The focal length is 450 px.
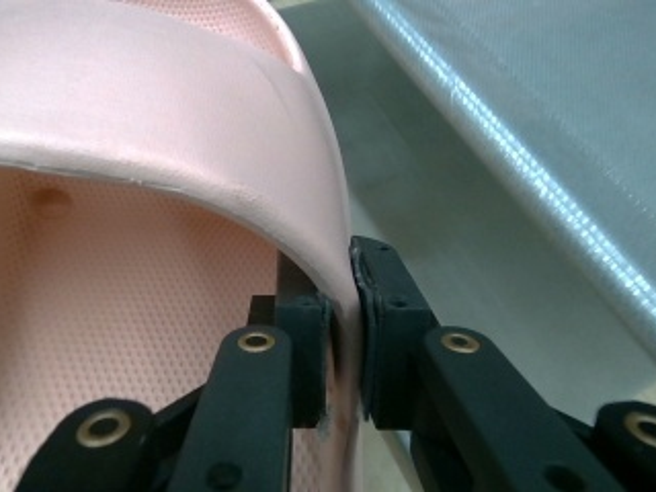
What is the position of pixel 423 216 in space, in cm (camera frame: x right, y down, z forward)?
(6.8, -2.2, 33.0)

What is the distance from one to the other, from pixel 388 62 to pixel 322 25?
0.075 metres

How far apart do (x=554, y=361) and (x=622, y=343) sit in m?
0.052

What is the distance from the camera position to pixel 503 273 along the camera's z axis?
0.316 m

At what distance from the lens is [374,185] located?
338mm

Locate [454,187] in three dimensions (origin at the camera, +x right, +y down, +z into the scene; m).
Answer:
(0.095, -0.045, 0.348)

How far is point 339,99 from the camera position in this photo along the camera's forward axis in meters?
0.377

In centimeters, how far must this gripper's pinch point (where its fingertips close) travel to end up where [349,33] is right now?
37.4

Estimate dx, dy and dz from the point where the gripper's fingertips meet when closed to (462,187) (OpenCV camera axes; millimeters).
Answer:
(102, -51, 236)

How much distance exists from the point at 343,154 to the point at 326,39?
13.9 centimetres

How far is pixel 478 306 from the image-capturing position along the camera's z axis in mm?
301

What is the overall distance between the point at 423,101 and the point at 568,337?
21.8cm

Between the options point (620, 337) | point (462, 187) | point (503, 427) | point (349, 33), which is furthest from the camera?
point (349, 33)

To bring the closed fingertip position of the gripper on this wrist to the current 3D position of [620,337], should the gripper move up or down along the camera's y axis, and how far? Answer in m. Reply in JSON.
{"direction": "down", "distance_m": 0.053}

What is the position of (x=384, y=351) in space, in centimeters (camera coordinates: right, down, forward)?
(1.0, 1.8, 7.8)

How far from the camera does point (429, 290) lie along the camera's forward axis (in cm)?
30.2

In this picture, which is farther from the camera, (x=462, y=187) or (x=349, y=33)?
(x=349, y=33)

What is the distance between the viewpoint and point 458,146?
0.369m

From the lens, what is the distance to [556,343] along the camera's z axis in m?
0.296

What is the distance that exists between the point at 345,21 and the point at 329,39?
3.4 centimetres

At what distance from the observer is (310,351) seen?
0.254 feet

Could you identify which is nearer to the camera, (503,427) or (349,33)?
(503,427)

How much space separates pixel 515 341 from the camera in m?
0.293

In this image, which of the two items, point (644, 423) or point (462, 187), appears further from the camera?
point (462, 187)

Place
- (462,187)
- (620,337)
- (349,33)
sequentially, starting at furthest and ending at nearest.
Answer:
1. (349,33)
2. (462,187)
3. (620,337)

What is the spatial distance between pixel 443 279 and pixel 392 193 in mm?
75

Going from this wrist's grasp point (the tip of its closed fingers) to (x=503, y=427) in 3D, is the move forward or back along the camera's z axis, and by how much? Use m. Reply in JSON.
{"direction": "back", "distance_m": 0.059}
